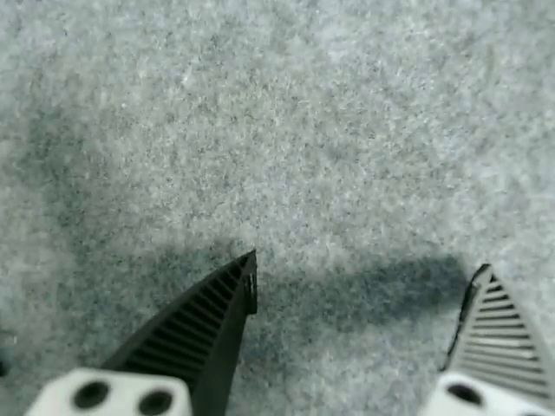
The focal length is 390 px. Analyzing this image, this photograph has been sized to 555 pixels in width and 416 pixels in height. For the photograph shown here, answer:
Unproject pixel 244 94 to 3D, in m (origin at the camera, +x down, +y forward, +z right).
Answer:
(-0.038, 0.129, -0.011)

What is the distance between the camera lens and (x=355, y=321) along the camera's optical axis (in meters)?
0.123

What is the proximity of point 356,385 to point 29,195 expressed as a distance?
0.424 ft

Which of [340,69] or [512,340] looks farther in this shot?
[340,69]

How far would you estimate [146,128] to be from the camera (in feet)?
0.441

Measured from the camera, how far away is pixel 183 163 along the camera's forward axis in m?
0.133

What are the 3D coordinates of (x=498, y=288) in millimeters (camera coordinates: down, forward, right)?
(21, 102, 57)

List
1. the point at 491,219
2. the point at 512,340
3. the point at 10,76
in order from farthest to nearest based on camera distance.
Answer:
the point at 10,76 → the point at 491,219 → the point at 512,340

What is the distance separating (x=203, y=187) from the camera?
0.432ft

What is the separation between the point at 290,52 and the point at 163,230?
7.2 centimetres

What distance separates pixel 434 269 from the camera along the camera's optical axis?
120 mm

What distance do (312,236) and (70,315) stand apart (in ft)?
0.290

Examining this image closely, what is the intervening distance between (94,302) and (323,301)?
78 millimetres

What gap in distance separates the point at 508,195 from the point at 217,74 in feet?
0.323

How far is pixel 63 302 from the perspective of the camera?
5.40 inches

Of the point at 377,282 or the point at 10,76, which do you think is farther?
the point at 10,76

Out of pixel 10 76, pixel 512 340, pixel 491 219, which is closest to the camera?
pixel 512 340

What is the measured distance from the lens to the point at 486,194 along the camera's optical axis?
0.118 meters

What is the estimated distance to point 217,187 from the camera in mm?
131

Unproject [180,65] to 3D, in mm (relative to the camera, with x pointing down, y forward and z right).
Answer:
(-48, 132, -32)

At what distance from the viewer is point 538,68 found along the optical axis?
4.59 inches

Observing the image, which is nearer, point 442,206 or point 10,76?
point 442,206

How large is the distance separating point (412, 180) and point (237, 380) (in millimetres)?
85
